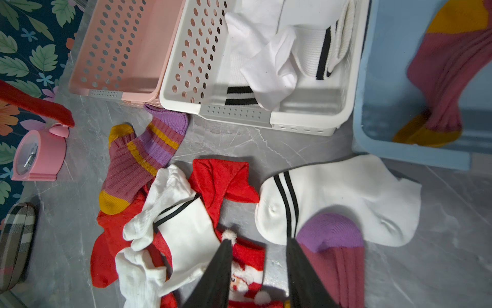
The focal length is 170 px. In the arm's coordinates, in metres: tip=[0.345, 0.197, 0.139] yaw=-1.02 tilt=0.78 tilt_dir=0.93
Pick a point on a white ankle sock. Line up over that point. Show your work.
White ankle sock: at (354, 188)
Going straight down, the gripper lands at: (290, 221)
Offset right in the image ≈ 0.072 m
Offset up in the image ≈ 0.035 m
Image right, in the arm's axes = (cos(yaw), sin(yaw)) = (cos(-1.02), sin(-1.02)) = (0.523, -0.852)
Image up, in the arm's axes = (-sin(yaw), cos(yaw)) = (0.852, 0.523)
Move = offset right * image right + offset up * image up = 0.072 * (0.523, -0.852) + 0.035 * (0.852, 0.523) = (0.067, -0.043) m
Goal = tip + move = (0.345, 0.197) + (0.067, -0.043) = (0.412, 0.154) m
Length of the move = sqrt(0.067^2 + (-0.043)^2) = 0.080 m
Lined up already (within 0.02 m)? 0.080 >= 0.02, so no
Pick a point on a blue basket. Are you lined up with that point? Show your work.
Blue basket: at (390, 100)
Going straight down, the gripper lands at: (290, 221)
Offset right in the image ≈ 0.119 m
Offset up in the image ≈ 0.127 m
Image right, in the arm's axes = (cos(yaw), sin(yaw)) = (cos(-1.02), sin(-1.02)) = (0.523, -0.852)
Image up, in the arm's axes = (-sin(yaw), cos(yaw)) = (0.852, 0.523)
Move = offset right * image right + offset up * image up = 0.119 * (0.523, -0.852) + 0.127 * (0.852, 0.523) = (0.170, -0.035) m
Goal = tip + move = (0.345, 0.197) + (0.170, -0.035) = (0.515, 0.162) m
Length of the move = sqrt(0.170^2 + (-0.035)^2) = 0.174 m
Lined up (within 0.02 m)? 0.174 >= 0.02, so no
